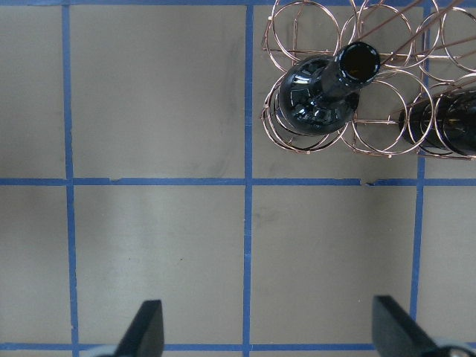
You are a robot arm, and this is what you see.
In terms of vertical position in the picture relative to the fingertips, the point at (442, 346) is further down.
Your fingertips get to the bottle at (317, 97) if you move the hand 2.0 inches right, 4.4 inches up and 4.9 inches forward.
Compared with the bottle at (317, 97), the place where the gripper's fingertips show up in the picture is lower.
